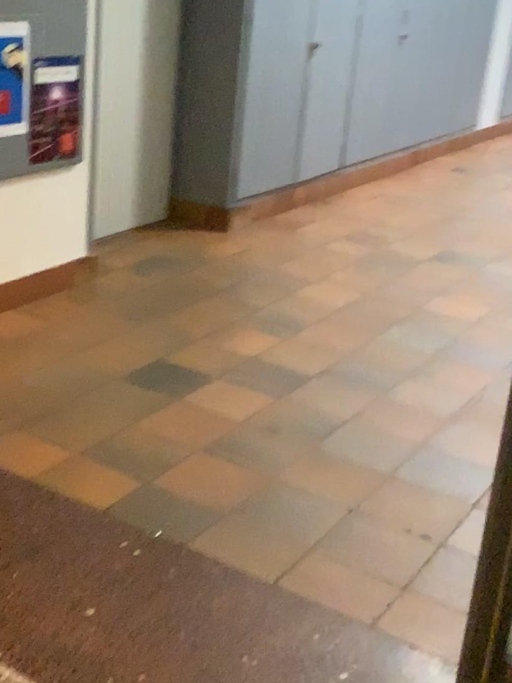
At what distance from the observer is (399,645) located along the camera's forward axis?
2272mm

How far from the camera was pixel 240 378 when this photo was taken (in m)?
3.58

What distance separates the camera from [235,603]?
7.71ft

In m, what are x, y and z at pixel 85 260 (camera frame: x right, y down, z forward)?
(-0.79, -0.37, 4.60)

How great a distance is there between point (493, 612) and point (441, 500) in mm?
897

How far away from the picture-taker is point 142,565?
96.4 inches

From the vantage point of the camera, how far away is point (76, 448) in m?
2.98

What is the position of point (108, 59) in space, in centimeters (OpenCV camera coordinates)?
(-71, -137, 473)

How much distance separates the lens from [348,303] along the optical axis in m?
4.40

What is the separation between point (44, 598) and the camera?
229 cm

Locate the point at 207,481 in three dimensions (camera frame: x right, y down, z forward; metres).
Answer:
(-0.14, 0.40, 2.88)

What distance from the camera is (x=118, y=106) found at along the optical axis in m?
4.86

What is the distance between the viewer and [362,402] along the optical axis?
3.48 m
